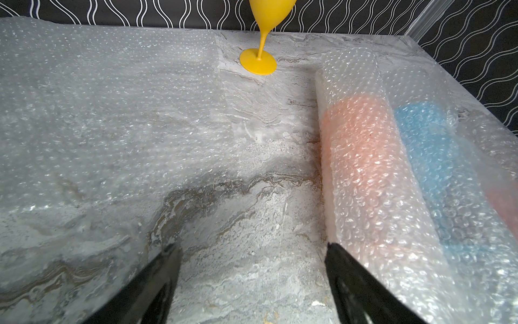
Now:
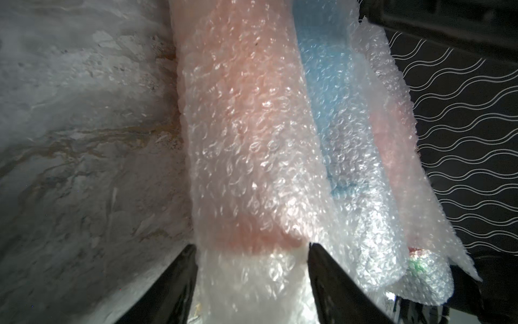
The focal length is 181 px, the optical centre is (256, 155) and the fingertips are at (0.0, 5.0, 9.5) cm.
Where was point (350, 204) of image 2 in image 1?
[468, 255]
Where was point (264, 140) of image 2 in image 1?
[376, 180]
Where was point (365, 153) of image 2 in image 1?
[479, 212]
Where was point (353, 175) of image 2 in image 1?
[469, 229]
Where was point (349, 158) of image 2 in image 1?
[461, 214]
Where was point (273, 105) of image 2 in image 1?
[381, 163]
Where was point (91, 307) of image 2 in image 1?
[274, 259]
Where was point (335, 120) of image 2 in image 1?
[442, 183]
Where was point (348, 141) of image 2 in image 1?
[458, 200]
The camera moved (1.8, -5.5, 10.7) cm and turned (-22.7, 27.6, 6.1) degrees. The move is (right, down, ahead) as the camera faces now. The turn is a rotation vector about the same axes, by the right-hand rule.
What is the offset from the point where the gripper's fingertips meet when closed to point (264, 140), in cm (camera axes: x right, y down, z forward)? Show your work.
Same point in image 1: (376, 180)
Lens distortion: small, but non-square pixels can throw off triangulation
Depth ~ 10.9 cm
Right of the camera = (x - centre x) * depth / focal length = (264 - 256) * 10.9 / 181 = 0.5 cm
Down from the camera = (y - centre y) * depth / focal length = (140 - 155) * 10.9 / 181 = -0.9 cm
From the fingertips = (right, down, depth) - fingertips = (0.5, -0.9, 10.9) - (0.0, 5.0, 9.5) = (0.5, -5.9, 1.4) cm
If I closed now, would that point be between the fingertips? no
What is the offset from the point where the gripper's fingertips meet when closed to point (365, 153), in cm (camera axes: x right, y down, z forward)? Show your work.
Same point in image 1: (479, 212)
Lens distortion: small, but non-square pixels can throw off triangulation
Depth ~ 14.6 cm
Right of the camera = (x - centre x) * depth / focal length = (365 - 256) * 14.6 / 181 = 8.8 cm
Down from the camera = (y - centre y) * depth / focal length = (153 - 155) * 14.6 / 181 = -0.2 cm
From the fingertips = (right, down, depth) - fingertips = (8.8, -0.2, 14.6) - (0.0, 5.0, 9.5) = (8.8, -5.2, 5.1) cm
If I closed now, would that point be between the fingertips? no
